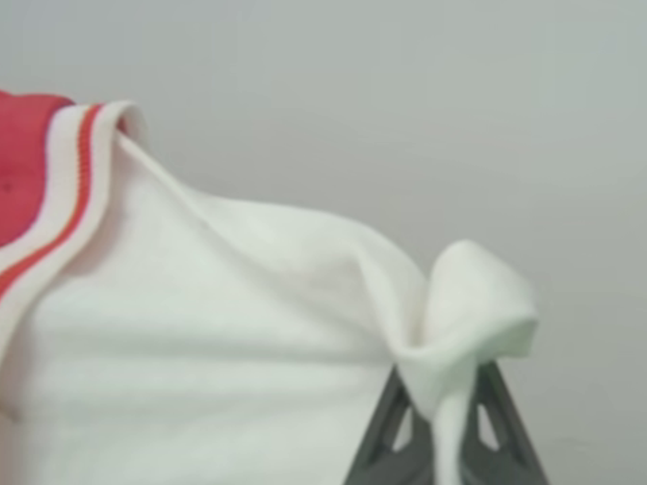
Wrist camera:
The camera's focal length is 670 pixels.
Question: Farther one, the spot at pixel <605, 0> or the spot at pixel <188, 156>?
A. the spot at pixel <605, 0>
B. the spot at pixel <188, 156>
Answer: B.

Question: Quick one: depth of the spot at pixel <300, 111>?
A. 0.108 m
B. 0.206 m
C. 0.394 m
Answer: C.

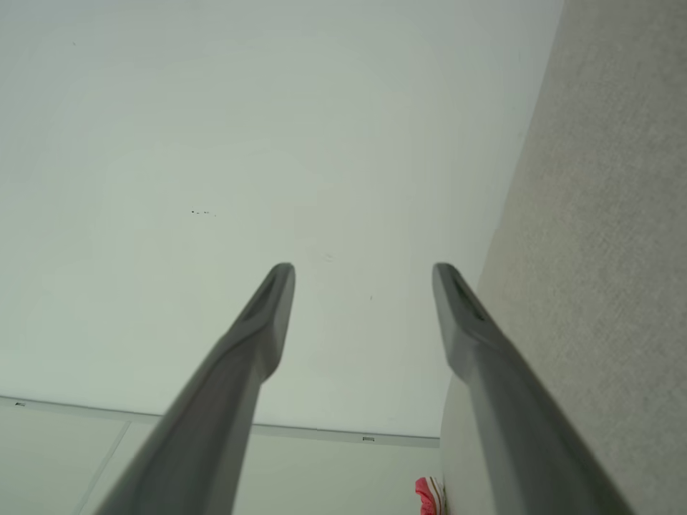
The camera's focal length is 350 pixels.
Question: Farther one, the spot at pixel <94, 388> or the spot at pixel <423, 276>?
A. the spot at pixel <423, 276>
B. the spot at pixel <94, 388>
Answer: B.

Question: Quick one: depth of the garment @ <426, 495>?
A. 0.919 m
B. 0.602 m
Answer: B.

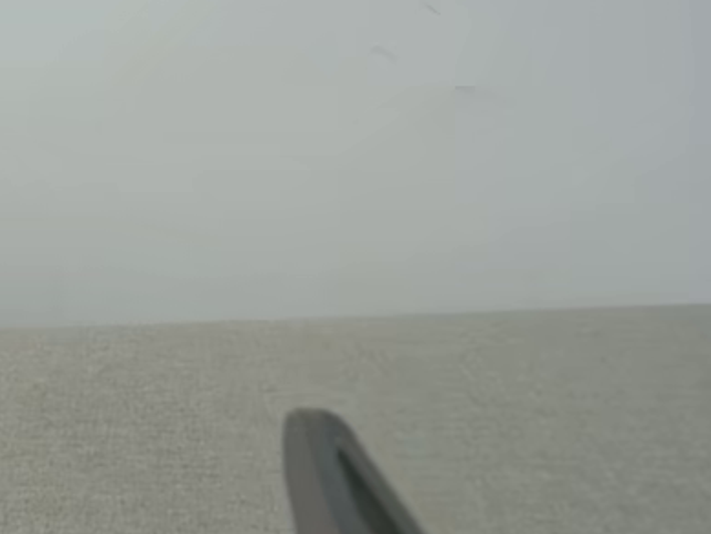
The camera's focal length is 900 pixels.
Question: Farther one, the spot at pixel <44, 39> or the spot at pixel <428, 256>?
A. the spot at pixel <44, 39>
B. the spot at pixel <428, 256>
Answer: B.

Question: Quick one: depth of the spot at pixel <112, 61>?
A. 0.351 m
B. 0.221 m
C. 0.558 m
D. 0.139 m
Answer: C.

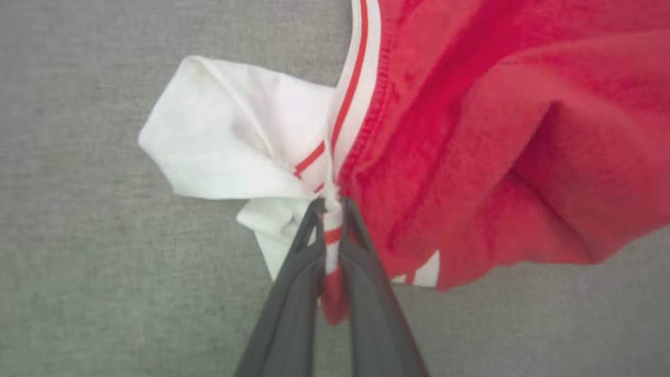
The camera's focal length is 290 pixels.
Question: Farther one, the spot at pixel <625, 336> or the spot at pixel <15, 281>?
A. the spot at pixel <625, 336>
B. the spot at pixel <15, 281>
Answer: A.

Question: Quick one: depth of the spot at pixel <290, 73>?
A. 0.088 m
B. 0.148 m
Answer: B.

